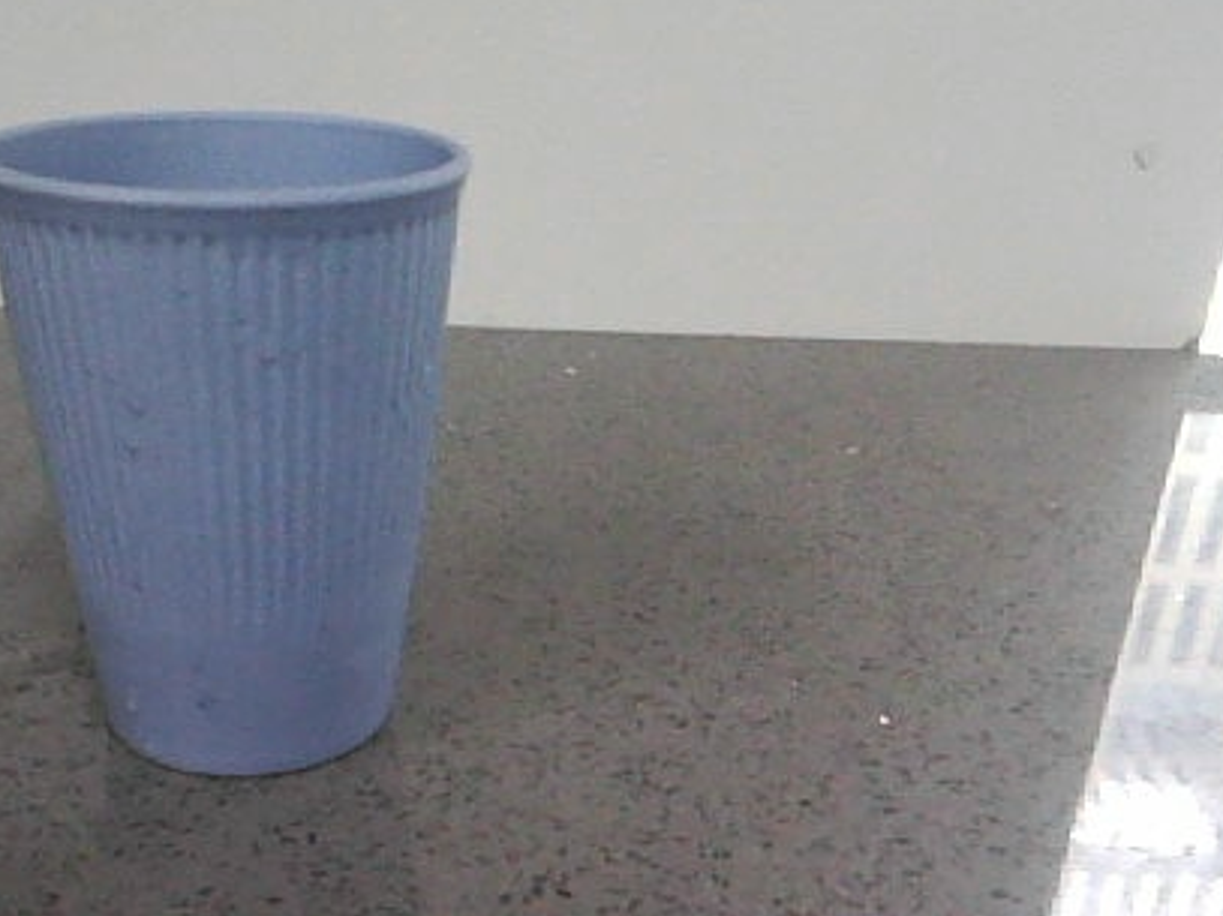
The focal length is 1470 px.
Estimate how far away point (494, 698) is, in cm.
30.2
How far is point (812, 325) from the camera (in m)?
0.541
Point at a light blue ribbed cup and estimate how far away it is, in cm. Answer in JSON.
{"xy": [226, 280], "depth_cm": 21.7}
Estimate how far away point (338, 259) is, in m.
0.221
